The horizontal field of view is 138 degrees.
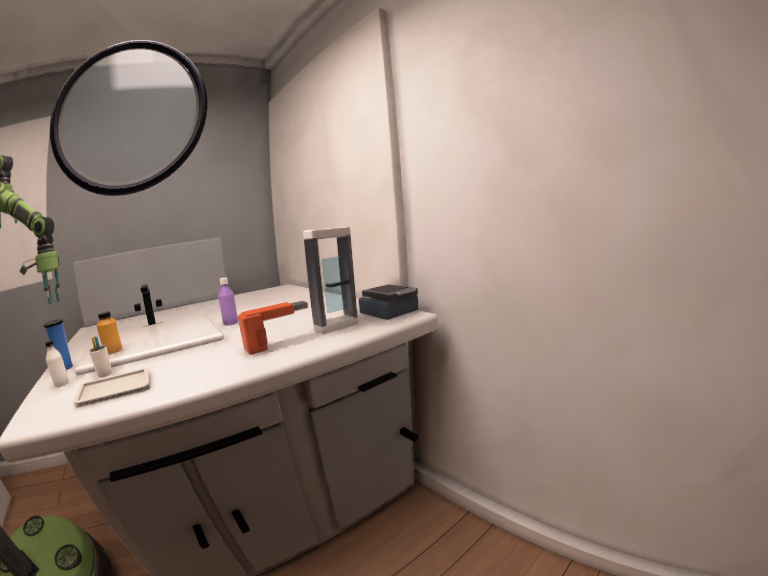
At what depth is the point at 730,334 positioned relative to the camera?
43.5cm

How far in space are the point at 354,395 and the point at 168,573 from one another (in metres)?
0.95

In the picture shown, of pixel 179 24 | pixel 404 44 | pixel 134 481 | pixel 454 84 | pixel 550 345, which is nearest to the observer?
pixel 134 481

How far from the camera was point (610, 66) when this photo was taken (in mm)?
537

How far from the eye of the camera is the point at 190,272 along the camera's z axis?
1.55m

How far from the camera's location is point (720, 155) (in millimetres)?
390

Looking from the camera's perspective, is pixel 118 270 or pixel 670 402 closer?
pixel 670 402

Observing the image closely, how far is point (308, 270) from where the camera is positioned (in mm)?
957

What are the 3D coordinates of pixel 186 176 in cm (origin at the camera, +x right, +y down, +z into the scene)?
(-128.0, -72.3, 170.8)

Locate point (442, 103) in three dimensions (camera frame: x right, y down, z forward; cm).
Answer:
(20.4, -64.2, 97.2)

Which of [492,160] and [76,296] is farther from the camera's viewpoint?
[76,296]

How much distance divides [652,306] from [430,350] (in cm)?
83.1

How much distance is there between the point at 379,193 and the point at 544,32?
85.6cm

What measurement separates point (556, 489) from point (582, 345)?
22.32 inches

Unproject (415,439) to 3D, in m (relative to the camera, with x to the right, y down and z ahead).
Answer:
(0.121, 0.581, 1.127)

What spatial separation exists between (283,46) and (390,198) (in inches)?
60.78

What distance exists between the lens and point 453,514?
1.13 meters

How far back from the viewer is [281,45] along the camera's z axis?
166.1cm

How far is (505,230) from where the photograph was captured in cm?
90.8

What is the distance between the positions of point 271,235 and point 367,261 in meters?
1.11

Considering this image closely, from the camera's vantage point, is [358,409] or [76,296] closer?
[358,409]

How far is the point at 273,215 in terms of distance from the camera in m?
2.08

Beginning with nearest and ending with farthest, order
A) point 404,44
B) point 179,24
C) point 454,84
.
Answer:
point 454,84
point 404,44
point 179,24
